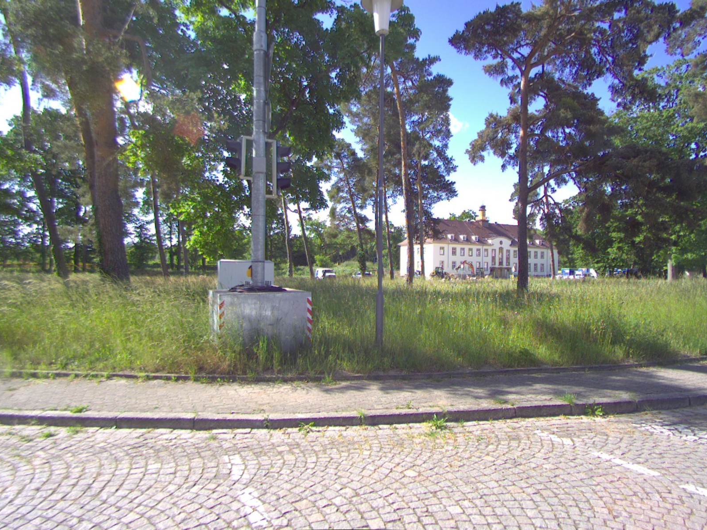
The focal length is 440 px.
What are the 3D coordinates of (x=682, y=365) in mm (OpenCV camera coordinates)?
(5374, 1571, 7097)

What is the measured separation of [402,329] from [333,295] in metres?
3.84

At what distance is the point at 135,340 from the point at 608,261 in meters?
87.5

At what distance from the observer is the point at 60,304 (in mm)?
7559

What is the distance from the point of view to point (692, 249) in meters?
52.8

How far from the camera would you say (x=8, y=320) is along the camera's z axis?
6.81 metres

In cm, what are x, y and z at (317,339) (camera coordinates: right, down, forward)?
(-56, 112, 678)

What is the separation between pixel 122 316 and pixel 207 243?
13946 millimetres

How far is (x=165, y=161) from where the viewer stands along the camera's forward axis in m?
9.82

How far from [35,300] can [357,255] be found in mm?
51161

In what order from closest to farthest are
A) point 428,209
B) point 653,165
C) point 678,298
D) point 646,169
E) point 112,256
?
point 678,298 → point 112,256 → point 646,169 → point 653,165 → point 428,209

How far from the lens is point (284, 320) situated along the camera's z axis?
6559 millimetres

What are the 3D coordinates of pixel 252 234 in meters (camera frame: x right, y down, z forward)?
(-1.63, -0.47, 7.00)

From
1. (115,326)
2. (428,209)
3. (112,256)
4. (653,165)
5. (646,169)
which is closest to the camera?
(115,326)

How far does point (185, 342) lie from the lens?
6252 mm

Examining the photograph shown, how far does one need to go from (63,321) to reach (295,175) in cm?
1444

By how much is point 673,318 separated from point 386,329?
242 inches

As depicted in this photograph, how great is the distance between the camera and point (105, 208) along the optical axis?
1135 centimetres

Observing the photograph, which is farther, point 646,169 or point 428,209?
point 428,209

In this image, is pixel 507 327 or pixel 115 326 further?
pixel 507 327

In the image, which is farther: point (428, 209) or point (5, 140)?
point (428, 209)

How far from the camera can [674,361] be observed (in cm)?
721

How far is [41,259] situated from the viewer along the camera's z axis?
246 feet
